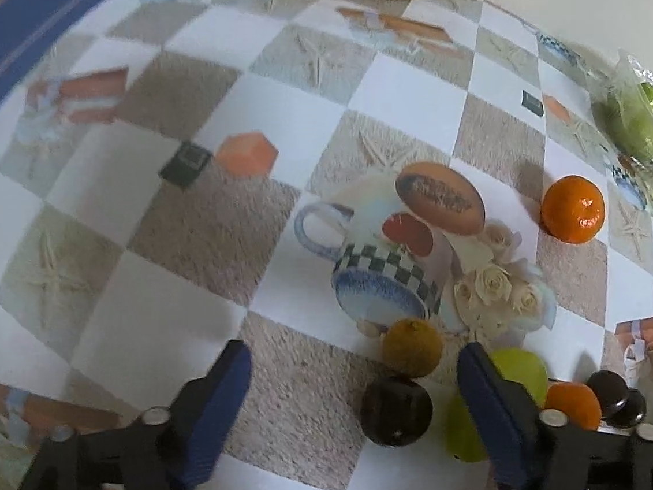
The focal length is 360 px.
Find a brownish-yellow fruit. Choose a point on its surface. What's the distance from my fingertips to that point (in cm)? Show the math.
Where the fingertips would meet: pixel (350, 343), depth: about 13.1 cm
Brownish-yellow fruit: pixel (413, 345), depth: about 13.4 cm
Forward = object depth - fingertip depth = 13.4 - 13.1 = 0.3 cm
Right of the fingertips: about 2.5 cm
Down from the fingertips: about 0.2 cm
Straight-line distance = sqrt(forward^2 + right^2 + down^2) = sqrt(0.3^2 + 2.5^2 + 0.2^2) = 2.5 cm
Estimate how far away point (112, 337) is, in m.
0.13
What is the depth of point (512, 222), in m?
0.19
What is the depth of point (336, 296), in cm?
15.6
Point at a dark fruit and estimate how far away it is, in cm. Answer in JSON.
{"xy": [397, 408], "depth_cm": 12.2}
